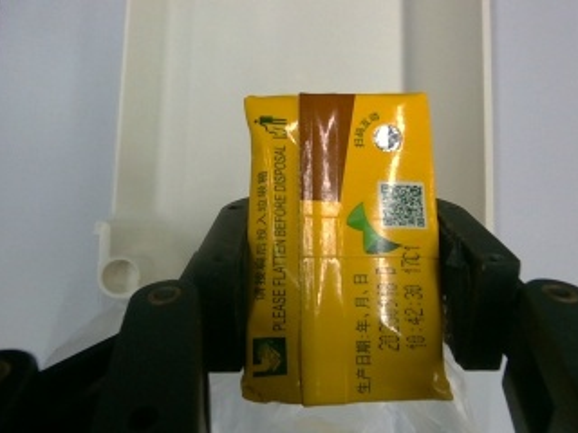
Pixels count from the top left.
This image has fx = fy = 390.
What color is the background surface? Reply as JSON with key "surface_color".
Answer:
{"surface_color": "white"}
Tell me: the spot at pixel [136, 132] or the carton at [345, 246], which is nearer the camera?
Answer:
carton at [345, 246]
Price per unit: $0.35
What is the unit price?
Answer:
The unit price is $0.35.
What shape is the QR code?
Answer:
The QR code is square.
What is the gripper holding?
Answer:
A yellow drink carton
